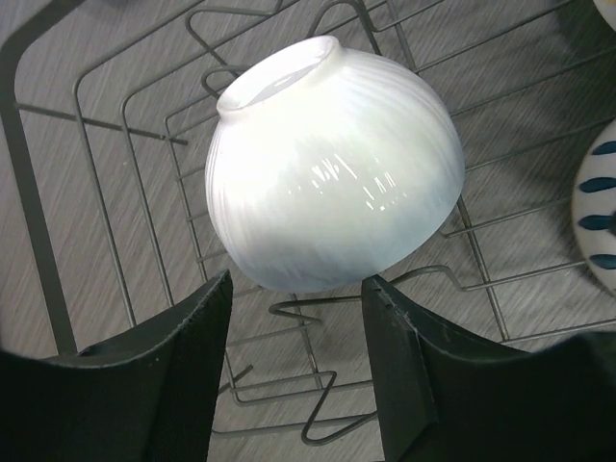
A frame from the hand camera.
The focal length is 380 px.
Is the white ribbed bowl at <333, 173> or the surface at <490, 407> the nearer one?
The surface at <490, 407> is closest.

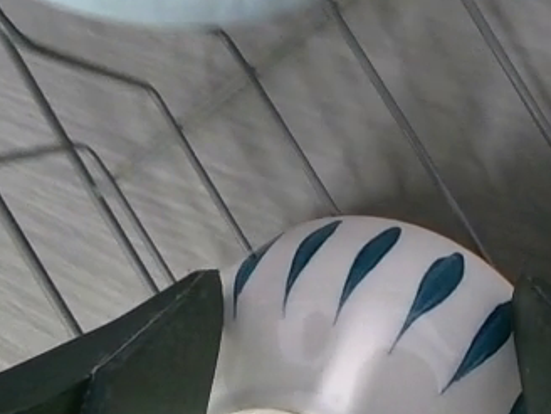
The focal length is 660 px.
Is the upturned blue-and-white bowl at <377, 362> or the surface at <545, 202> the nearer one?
The upturned blue-and-white bowl at <377, 362> is closest.

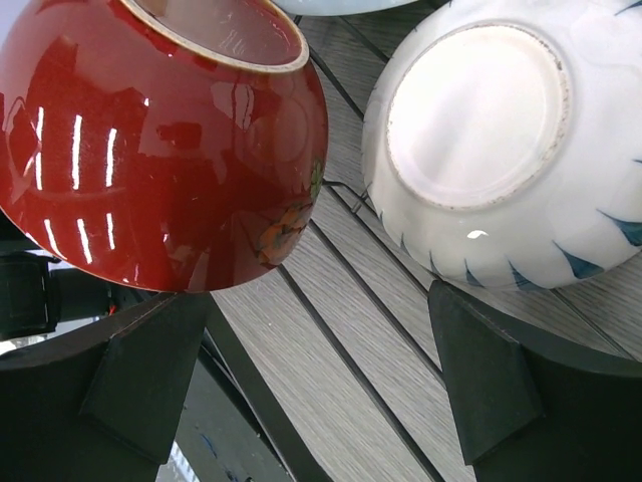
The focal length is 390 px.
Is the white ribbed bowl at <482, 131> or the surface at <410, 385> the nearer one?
The white ribbed bowl at <482, 131> is closest.

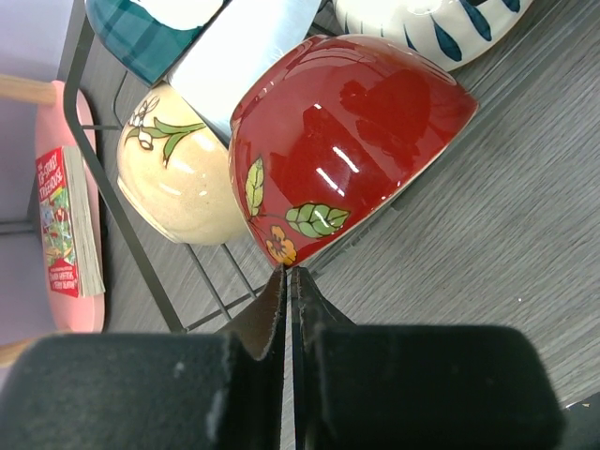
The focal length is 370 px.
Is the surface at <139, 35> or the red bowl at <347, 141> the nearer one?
The red bowl at <347, 141> is closest.

